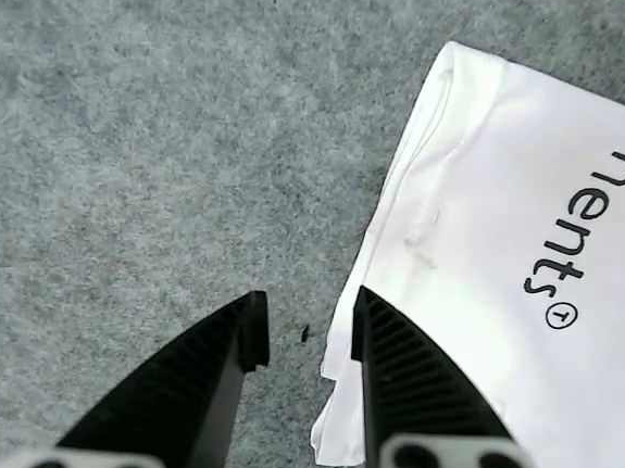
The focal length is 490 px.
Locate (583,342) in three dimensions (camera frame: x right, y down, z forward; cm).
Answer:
(10.1, 4.1, 19.2)

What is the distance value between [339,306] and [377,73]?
0.09 metres

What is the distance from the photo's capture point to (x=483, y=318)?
7.42 inches

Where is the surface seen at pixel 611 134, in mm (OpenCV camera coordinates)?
(97, -32, 165)

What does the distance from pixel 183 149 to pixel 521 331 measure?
0.14 meters

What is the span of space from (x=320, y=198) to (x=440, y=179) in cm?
4.2

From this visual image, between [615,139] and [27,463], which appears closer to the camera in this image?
[27,463]

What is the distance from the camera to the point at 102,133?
0.539 ft

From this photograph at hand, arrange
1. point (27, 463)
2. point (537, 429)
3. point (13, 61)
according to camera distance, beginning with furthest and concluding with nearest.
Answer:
point (537, 429) → point (13, 61) → point (27, 463)

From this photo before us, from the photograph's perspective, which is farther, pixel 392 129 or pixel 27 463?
pixel 392 129

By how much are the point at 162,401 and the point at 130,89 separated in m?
0.11

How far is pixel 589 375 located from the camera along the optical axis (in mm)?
196

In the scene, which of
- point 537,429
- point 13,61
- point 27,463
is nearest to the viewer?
point 27,463

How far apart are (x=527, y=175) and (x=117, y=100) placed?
14.0cm

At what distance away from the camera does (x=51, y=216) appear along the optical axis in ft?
0.57

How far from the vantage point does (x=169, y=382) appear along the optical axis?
9.5cm

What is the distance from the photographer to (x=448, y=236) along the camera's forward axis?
0.18m

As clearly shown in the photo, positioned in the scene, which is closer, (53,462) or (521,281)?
(53,462)

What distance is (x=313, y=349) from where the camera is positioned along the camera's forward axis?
195mm

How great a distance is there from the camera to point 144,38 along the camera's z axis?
155 mm

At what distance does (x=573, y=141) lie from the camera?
0.546 ft

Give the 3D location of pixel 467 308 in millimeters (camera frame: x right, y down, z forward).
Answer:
(57, 28, 188)

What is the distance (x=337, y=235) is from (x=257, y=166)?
3.8cm
